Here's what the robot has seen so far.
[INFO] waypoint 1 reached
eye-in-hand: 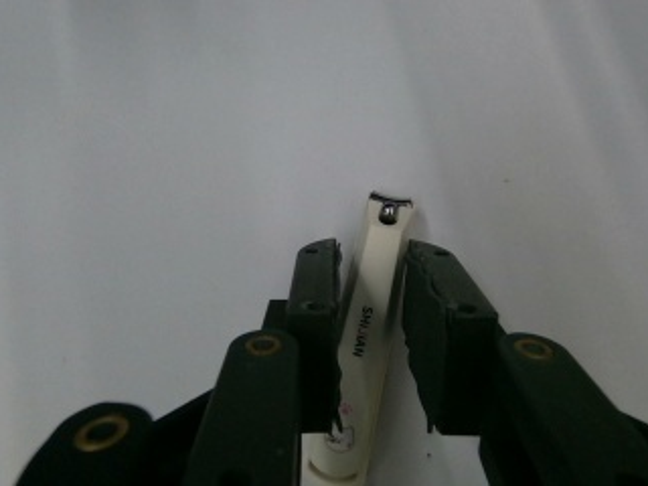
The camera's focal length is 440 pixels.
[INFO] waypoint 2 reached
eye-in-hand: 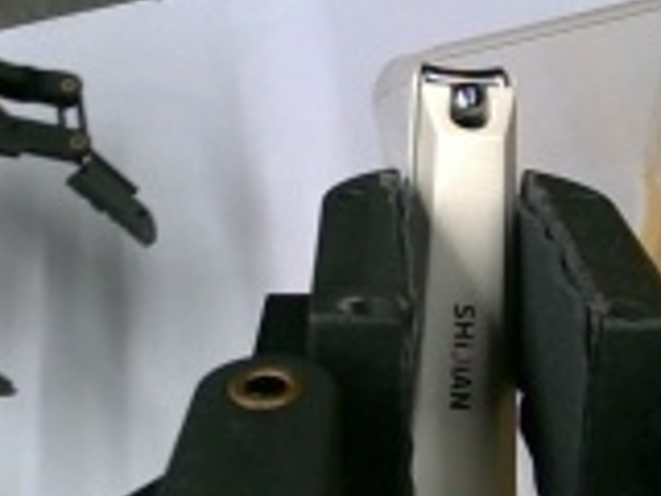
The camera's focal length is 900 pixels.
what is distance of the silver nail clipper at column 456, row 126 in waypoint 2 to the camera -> Looks like 9.0 centimetres.
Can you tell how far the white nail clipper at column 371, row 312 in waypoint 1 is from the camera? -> Roughly 9.1 centimetres.
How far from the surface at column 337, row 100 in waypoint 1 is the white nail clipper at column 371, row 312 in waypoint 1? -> I get 7.2 centimetres.
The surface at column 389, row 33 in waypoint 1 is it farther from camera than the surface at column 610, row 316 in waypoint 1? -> Yes
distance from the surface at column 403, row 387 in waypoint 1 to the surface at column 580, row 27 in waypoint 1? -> Somewhere around 12.1 centimetres.
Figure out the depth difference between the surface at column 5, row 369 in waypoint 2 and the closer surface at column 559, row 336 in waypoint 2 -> Looks like 34.1 centimetres.
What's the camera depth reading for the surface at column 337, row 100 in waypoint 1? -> 13.3 centimetres, roughly.
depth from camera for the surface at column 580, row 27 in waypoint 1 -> Looks like 13.3 centimetres.
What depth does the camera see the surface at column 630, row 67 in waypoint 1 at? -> Estimated at 12.9 centimetres.
